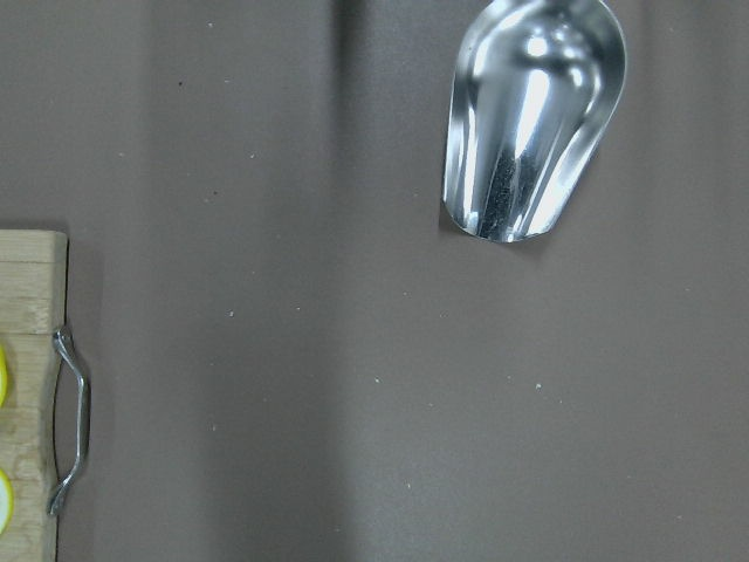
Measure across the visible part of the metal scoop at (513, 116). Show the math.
Actual size ~ 9.3 cm
Endpoints: (450, 110), (606, 127)
Size in pixels = sqrt((606 - 450)**2 + (127 - 110)**2) = 157 px
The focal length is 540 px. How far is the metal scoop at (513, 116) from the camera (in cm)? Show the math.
Depth = focal length * actual size / size in pixels = 540 * 9.3 / 157 = 32.0 cm
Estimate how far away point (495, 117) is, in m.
0.327
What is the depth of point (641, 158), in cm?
34.9
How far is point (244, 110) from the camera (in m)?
0.355
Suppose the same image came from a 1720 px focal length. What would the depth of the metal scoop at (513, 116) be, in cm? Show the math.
Depth = focal length * actual size / size in pixels = 1720 * 9.3 / 157 = 101.9 cm
